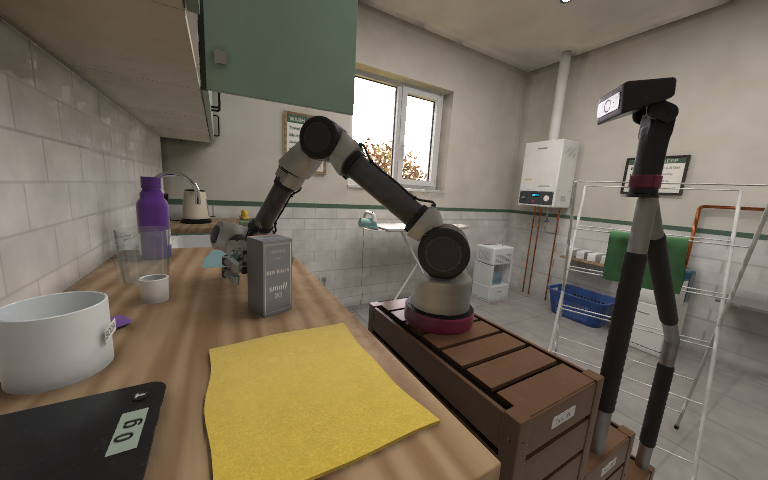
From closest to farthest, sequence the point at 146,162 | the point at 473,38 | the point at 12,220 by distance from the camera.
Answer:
the point at 12,220 < the point at 146,162 < the point at 473,38

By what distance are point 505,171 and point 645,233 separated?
3.477 meters

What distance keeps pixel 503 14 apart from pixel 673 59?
151.8 centimetres

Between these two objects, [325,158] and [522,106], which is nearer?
[325,158]

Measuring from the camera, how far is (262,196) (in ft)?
7.719

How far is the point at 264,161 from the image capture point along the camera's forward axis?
2.314 metres

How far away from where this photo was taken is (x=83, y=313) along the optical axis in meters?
0.395

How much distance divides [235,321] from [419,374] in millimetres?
421

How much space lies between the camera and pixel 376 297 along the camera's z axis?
10.133 ft

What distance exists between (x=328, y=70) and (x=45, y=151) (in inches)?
31.07

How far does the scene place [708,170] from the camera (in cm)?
232.1

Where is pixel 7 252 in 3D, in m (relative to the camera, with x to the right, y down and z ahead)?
(-0.687, 0.023, 0.521)

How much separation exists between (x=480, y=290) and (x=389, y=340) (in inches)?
111.02

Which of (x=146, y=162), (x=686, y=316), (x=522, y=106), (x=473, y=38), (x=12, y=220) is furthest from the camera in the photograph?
(x=522, y=106)

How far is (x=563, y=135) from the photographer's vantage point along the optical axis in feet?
10.768

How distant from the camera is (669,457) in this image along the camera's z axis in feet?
4.537

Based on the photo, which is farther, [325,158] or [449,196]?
[449,196]

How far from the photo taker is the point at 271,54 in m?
0.935

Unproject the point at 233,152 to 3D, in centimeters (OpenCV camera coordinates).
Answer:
(-115.7, -67.3, 219.7)

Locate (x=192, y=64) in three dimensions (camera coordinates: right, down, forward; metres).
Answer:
(-0.463, -0.425, 0.691)

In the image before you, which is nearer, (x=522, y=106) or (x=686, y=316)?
(x=686, y=316)

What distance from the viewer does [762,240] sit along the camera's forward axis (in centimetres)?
210.1

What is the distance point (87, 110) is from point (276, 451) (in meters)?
1.148
